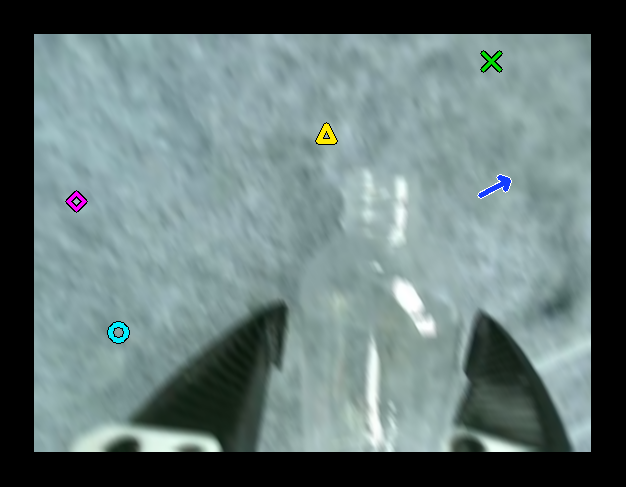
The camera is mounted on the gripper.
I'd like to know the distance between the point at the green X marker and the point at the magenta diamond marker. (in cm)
11.9 cm
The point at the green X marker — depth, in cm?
10.4 cm
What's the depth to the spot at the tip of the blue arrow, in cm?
11.3 cm
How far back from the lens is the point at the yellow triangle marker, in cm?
10.7 cm
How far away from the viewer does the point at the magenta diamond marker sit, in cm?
11.0 cm
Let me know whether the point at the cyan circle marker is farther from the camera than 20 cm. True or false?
false
